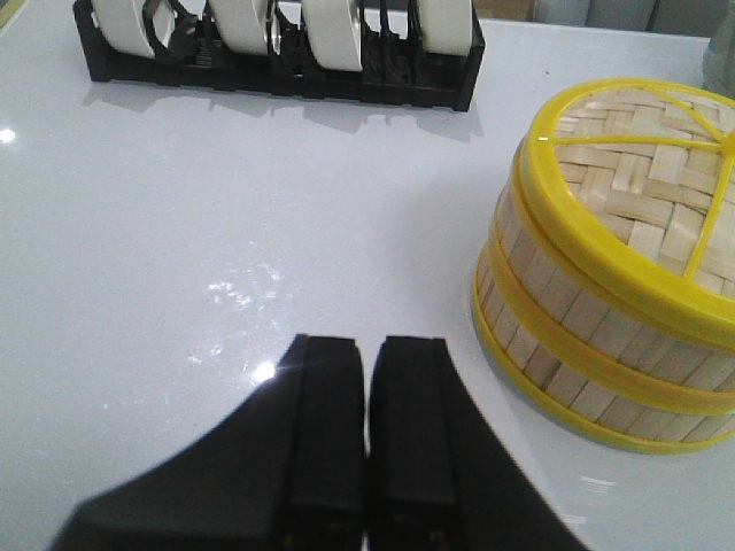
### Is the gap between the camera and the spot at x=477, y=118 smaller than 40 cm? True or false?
false

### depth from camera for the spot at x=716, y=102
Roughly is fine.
roughly 39 cm

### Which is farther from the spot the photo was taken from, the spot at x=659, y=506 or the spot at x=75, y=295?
the spot at x=75, y=295

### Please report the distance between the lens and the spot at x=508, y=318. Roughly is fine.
roughly 38 cm

